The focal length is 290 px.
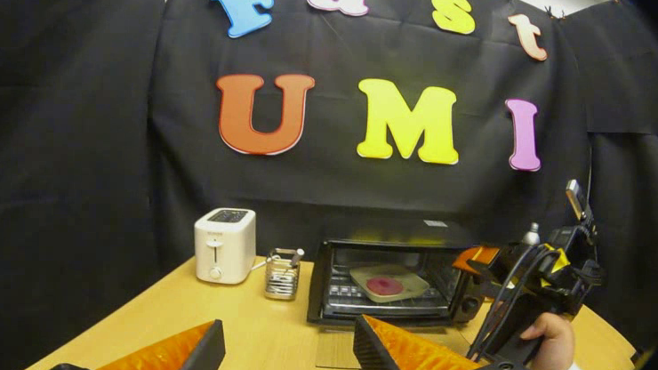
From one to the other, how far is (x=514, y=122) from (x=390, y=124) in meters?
0.471

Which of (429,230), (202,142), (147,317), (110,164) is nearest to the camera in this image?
(147,317)

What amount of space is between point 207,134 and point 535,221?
3.970ft

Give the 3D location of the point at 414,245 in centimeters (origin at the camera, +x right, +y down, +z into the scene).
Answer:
(14.0, 10.8, 43.5)

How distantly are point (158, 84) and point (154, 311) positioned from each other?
0.814 meters

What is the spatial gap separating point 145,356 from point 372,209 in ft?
2.600

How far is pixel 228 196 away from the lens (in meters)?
0.850

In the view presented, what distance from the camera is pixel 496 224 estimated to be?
0.853m

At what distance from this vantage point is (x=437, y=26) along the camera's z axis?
0.890 metres

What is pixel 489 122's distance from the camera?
2.809 feet

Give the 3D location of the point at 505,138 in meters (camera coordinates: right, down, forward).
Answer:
(0.616, -0.190, 0.841)

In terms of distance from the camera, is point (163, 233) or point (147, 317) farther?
point (163, 233)

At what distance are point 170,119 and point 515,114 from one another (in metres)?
1.191

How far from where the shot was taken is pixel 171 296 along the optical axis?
0.475m

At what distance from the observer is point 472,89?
0.877 m

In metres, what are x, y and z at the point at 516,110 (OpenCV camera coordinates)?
(0.683, -0.310, 0.834)

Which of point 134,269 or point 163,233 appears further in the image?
point 163,233

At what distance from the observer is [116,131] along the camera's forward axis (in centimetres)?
67.6

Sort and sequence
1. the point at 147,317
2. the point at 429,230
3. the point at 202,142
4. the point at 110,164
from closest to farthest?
1. the point at 147,317
2. the point at 429,230
3. the point at 110,164
4. the point at 202,142

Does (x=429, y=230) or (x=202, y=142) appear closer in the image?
(x=429, y=230)

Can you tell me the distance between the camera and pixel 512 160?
0.831 meters

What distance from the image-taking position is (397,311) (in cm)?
46.1

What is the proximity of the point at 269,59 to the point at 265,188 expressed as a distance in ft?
1.651
